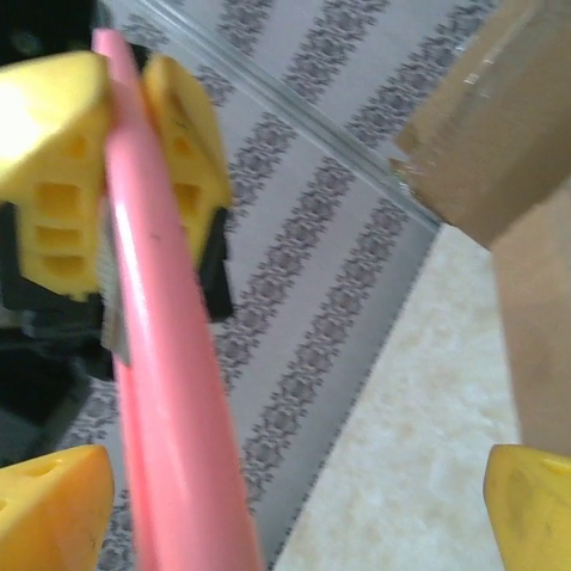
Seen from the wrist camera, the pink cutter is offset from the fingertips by 14 millimetres left.
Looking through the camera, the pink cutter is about 62 millimetres away.
